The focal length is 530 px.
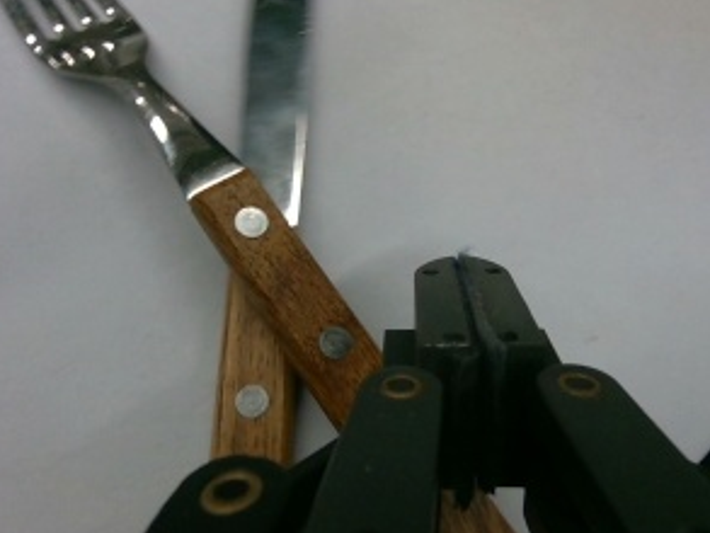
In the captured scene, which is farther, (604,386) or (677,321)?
(677,321)

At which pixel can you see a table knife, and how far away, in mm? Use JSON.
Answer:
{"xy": [270, 107], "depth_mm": 136}

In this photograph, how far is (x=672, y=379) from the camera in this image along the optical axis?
0.118 m

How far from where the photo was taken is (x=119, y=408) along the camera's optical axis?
0.358ft

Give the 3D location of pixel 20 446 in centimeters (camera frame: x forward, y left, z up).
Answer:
(10.6, 6.2, -3.4)

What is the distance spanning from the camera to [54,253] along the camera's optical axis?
4.70 inches

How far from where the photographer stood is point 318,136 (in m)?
0.134

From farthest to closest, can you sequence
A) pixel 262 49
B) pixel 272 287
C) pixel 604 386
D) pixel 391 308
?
pixel 262 49 > pixel 391 308 > pixel 272 287 > pixel 604 386

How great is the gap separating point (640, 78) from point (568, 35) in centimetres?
2.6

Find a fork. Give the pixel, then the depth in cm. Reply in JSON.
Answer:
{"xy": [253, 233], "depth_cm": 9.1}

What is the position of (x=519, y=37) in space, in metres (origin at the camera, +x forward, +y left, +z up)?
(0.151, -0.049, 0.068)

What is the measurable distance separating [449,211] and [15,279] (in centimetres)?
9.6

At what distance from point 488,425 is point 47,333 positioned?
0.297ft

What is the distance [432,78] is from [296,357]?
92 mm

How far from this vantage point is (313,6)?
150mm

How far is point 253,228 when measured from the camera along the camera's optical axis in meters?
0.092

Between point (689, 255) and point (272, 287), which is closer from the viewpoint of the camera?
point (272, 287)

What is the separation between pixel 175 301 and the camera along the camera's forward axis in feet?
0.384

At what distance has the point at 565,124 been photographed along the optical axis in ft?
0.463
